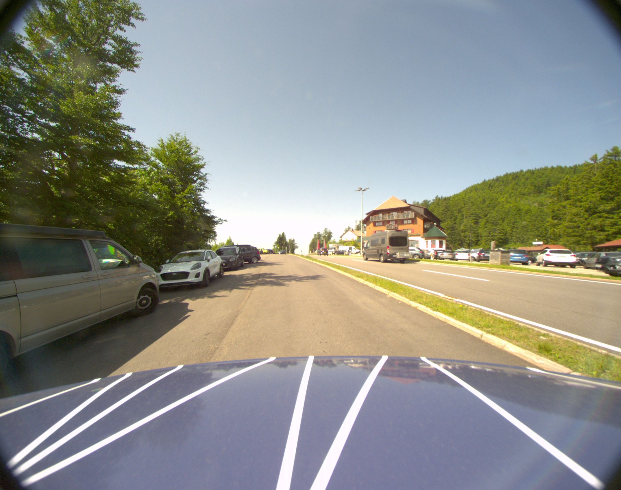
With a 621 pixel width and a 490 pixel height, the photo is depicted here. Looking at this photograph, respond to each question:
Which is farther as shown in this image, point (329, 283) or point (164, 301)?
point (329, 283)

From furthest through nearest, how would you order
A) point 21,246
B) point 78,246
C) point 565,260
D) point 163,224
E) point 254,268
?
point 565,260 > point 254,268 > point 163,224 > point 78,246 > point 21,246

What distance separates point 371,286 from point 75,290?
24.1 feet

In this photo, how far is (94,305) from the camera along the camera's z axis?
390 centimetres

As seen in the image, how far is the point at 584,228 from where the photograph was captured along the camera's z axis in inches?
1560

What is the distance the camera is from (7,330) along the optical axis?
8.69ft

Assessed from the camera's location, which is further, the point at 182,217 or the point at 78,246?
the point at 182,217

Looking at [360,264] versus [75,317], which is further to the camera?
[360,264]

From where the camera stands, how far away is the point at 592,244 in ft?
131

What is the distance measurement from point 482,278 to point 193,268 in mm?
12309

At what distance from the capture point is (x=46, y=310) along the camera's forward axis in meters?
3.13

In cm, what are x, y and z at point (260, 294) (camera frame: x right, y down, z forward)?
(-174, 160, 740)

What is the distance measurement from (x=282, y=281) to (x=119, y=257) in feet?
20.3

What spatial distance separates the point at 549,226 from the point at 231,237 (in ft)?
252

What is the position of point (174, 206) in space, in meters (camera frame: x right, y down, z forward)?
(-8.23, -2.47, 13.10)

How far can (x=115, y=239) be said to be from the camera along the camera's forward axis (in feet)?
25.2

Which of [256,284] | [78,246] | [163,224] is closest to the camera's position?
[78,246]

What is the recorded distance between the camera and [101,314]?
400cm

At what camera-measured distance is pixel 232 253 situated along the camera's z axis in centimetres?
1727

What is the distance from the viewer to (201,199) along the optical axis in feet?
58.7

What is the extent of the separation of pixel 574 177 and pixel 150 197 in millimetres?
76771

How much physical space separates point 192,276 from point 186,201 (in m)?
7.47

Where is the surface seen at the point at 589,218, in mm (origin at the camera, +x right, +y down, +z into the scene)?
(51373, -5367, 40399)
